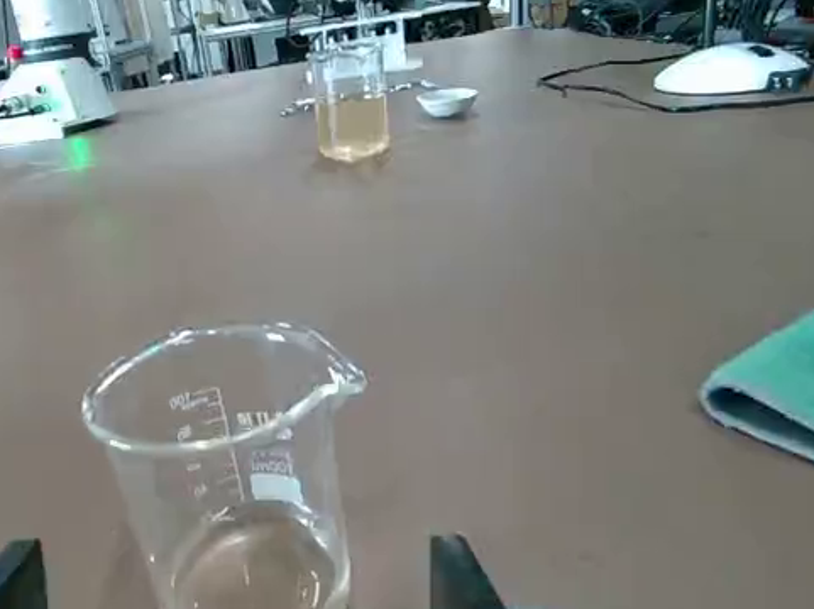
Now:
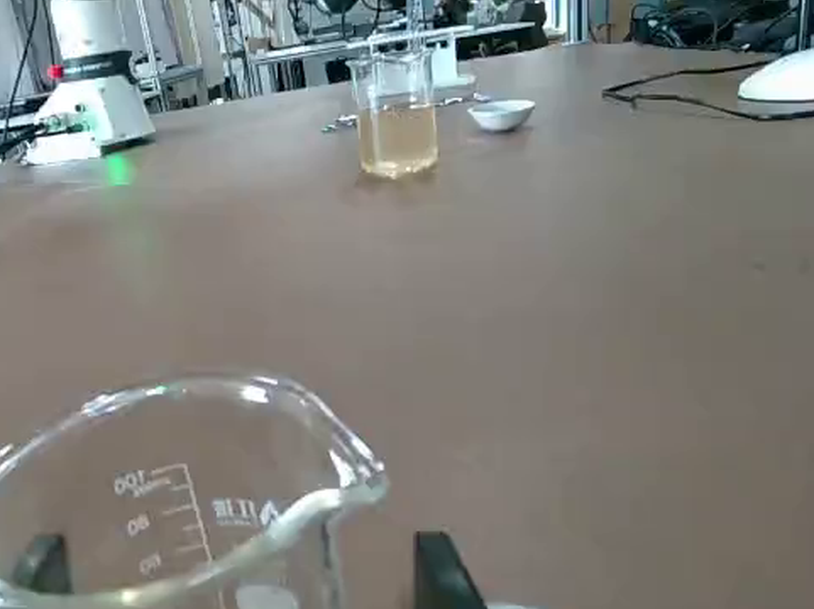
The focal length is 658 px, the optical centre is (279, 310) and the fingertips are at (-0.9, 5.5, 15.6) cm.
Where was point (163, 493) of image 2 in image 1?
[202, 408]
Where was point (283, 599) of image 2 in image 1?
[289, 484]
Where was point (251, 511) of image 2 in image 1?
[265, 420]
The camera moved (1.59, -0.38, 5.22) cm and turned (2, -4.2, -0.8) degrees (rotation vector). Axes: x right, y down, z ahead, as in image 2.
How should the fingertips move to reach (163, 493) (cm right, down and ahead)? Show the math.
In image 1: (202, 408)
Lens distortion: small
Without the rotation = (202, 408) rotated by (-2, 4.2, 0.8) degrees = (249, 430)
Shift in x = 249 − 163 = 86 px
Pixels from centre = 249 − 279 = -30 px
Depth = (focal length × move right − pixels from centre × move ahead) ÷ shift = (658 × 1.59 − (-30) × 5.22) ÷ 86 = (1046.22 − (-156.6)) ÷ 86 = 1202.82 ÷ 86 = 14.0 cm
Right of the camera = (x − centre x) × depth ÷ focal length = (163 − 279) × 14.0 ÷ 658 = -2.5 cm
Down from the camera = (y − centre y) × depth ÷ focal length = (493 − 310) × 14.0 ÷ 658 = 3.9 cm
Offset = (right, down, depth) − fingertips = (-2.5, 3.9, 14.0) − (-0.9, 5.5, 15.6) = (-1.6, -1.6, -1.6) cm
Between the fingers? maybe
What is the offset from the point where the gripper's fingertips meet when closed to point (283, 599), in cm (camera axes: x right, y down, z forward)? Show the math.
In image 1: (289, 484)
Lens distortion: small
Without the rotation = (289, 484) rotated by (-2, 4.2, 0.8) degrees = (335, 510)
Shift in y = 510 − 599 = -89 px
Pixels from centre = 510 − 310 = 200 px
Depth = (focal length × move down − pixels from centre × move ahead) ÷ shift = (658 × (-0.38) − 200 × 5.22) ÷ (-89) = (-250.04 − 1044) ÷ (-89) = -1294.04 ÷ (-89) = 14.5 cm
Right of the camera = (x − centre x) × depth ÷ focal length = (283 − 279) × 14.5 ÷ 658 = 0.1 cm
Down from the camera = (y − centre y) × depth ÷ focal length = (599 − 310) × 14.5 ÷ 658 = 6.4 cm
Offset = (right, down, depth) − fingertips = (0.1, 6.4, 14.5) − (-0.9, 5.5, 15.6) = (1.0, 0.9, -1.1) cm
Between the fingers? yes
